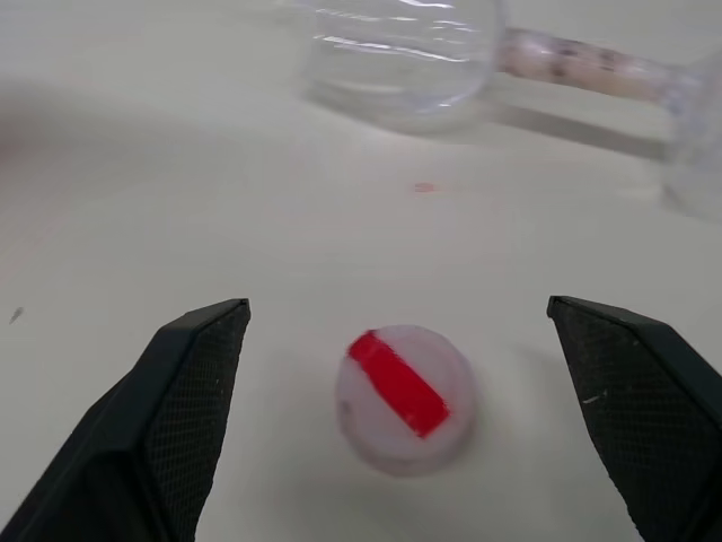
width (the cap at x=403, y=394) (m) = 0.04
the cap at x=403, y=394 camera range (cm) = 12
